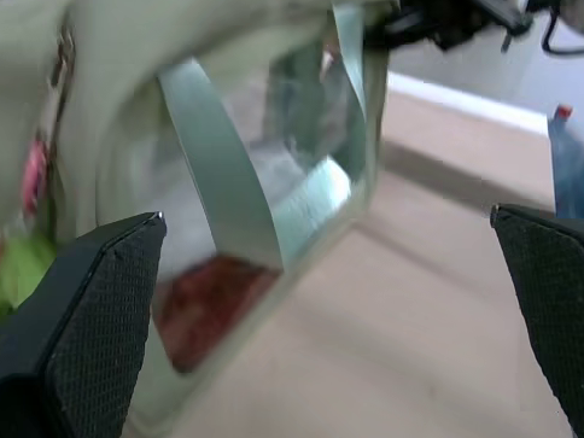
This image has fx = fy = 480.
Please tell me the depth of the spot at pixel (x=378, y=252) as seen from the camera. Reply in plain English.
Approximately 33.9 cm.

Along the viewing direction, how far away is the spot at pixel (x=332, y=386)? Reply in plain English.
Roughly 23.7 cm from the viewpoint.

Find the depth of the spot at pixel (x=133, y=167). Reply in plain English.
Approximately 15.7 cm.

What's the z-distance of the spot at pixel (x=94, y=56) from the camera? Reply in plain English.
About 14.5 cm.

